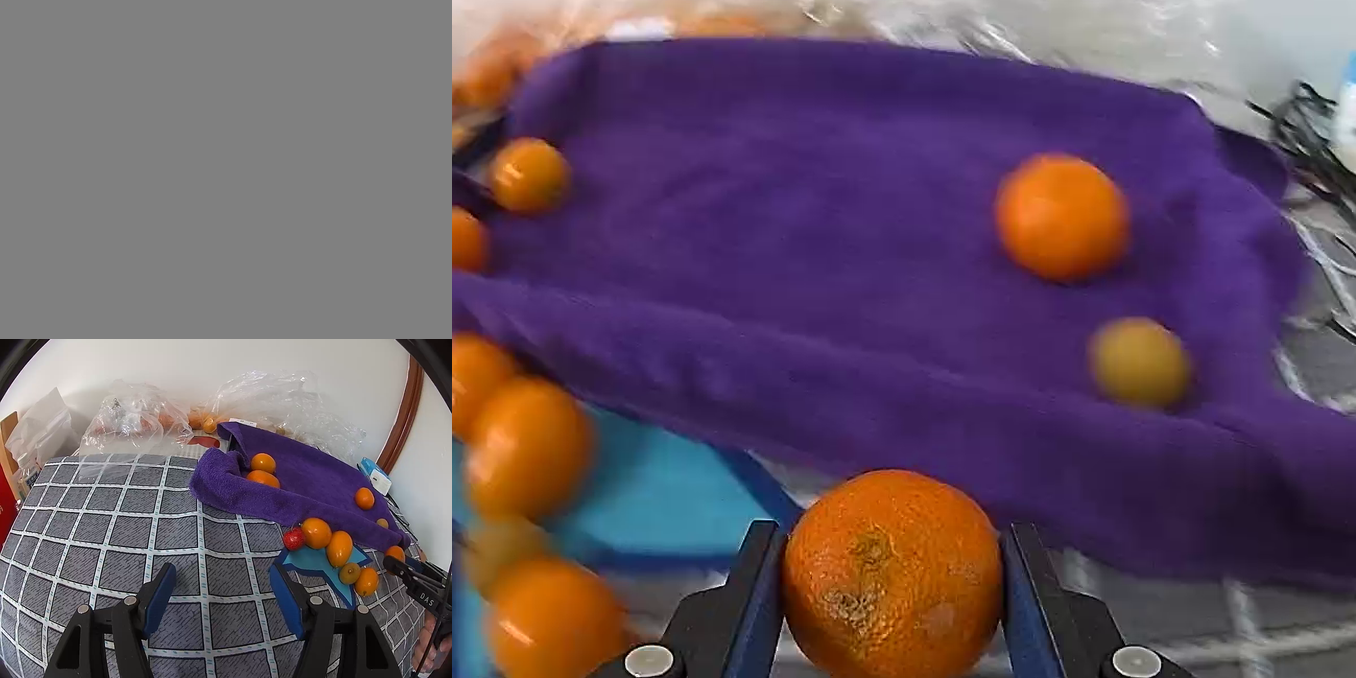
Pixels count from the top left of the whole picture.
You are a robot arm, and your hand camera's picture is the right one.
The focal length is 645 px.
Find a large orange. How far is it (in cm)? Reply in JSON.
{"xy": [892, 583], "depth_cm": 9.1}
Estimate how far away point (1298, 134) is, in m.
0.290
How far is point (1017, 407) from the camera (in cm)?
13.8
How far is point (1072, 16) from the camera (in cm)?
33.3
